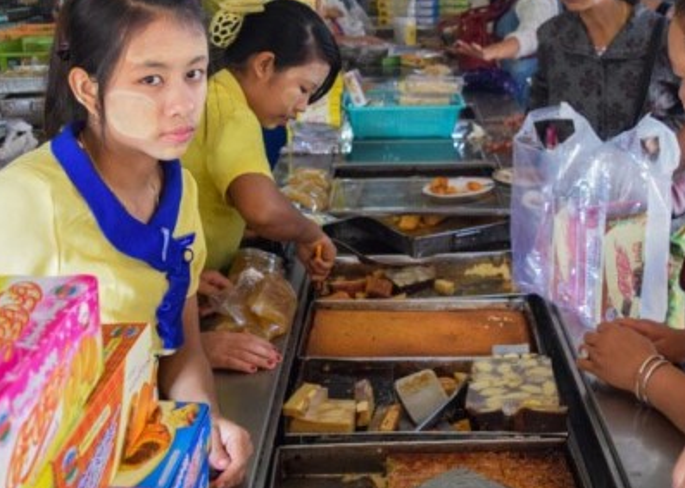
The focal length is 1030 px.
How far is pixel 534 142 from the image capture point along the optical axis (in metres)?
2.66

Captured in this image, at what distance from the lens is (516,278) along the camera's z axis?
2695 millimetres

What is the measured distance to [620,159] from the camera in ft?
7.94

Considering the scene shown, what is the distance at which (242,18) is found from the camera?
286cm

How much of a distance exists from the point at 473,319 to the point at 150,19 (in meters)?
1.33

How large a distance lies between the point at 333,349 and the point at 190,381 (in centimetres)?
72

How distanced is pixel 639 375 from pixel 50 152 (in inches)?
45.2

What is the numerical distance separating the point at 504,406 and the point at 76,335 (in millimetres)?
1272

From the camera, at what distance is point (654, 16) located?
3.57 m

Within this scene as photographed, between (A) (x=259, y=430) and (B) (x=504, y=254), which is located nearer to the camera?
(A) (x=259, y=430)

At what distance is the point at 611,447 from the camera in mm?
1881

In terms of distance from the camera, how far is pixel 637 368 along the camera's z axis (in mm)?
1967

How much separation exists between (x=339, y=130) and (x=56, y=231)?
305 centimetres

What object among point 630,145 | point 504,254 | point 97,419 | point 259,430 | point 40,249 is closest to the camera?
point 97,419

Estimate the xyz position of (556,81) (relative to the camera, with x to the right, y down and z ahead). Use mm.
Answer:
(789, -598, 3786)

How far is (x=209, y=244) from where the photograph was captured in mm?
2758

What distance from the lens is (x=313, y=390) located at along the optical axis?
220 cm

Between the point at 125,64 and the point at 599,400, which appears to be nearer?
the point at 125,64

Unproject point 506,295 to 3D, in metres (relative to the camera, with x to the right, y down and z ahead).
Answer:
(0.44, 0.14, 2.79)

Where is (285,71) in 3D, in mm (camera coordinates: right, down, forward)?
(-152, -462, 2756)

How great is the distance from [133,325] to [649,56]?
2705mm

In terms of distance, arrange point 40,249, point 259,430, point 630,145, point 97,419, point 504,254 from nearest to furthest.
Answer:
point 97,419 → point 40,249 → point 259,430 → point 630,145 → point 504,254
